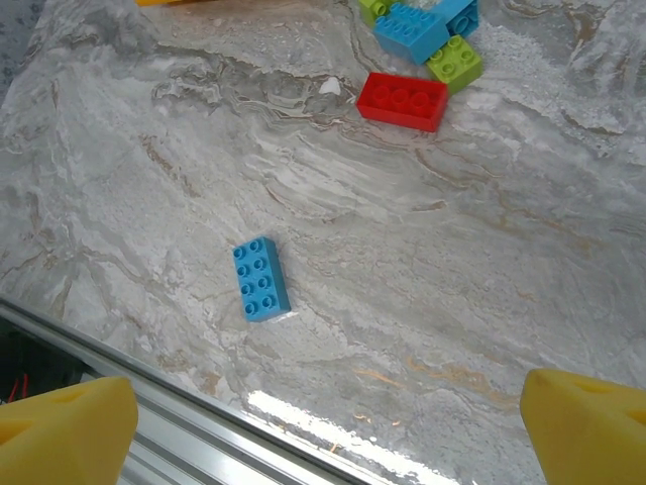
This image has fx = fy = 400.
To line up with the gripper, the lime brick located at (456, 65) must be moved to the left in this image.
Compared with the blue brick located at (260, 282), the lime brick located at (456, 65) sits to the right in the photo.
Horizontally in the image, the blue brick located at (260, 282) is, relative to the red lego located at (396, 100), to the left.
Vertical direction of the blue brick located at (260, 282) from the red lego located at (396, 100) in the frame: down
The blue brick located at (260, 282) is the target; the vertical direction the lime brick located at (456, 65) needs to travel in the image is down.
